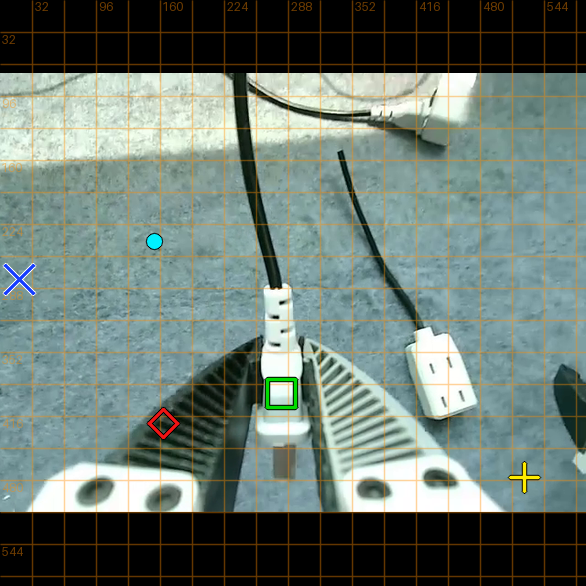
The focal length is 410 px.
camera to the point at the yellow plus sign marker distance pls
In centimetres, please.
27.5

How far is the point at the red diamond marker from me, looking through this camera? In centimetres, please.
9.1

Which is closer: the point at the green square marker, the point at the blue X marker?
point at the green square marker

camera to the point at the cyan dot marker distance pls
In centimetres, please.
28.1

